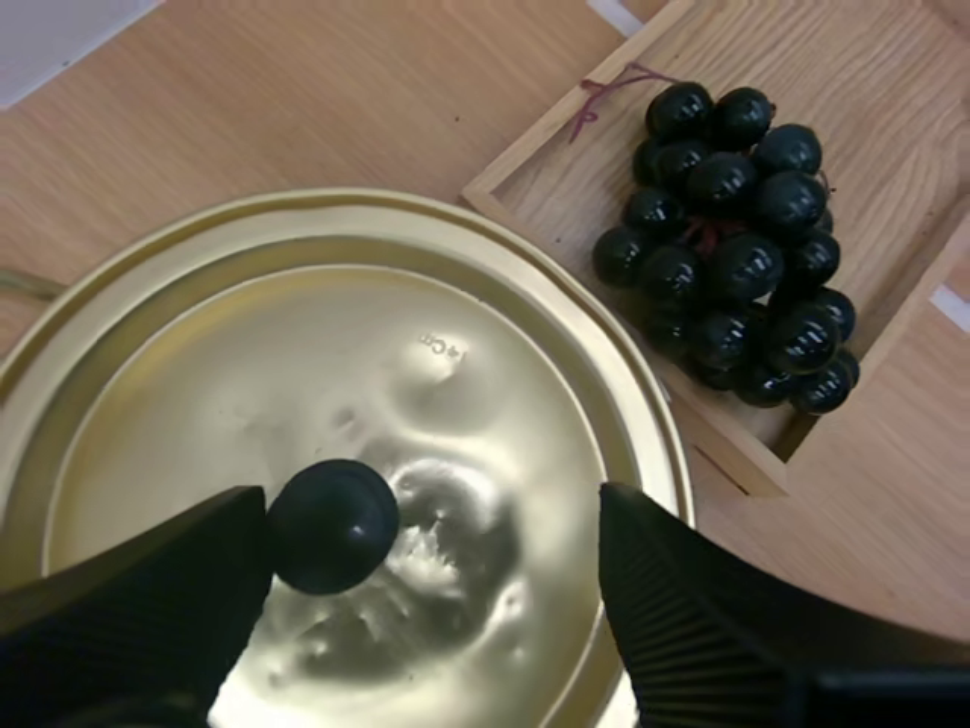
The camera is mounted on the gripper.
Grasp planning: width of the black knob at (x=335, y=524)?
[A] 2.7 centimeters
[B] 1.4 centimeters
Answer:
A
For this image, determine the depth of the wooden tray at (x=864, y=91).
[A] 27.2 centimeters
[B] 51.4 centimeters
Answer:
A
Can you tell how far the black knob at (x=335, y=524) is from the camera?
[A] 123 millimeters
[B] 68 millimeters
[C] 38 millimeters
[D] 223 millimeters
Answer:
A
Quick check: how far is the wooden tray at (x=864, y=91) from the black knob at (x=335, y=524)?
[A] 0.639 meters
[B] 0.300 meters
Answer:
B
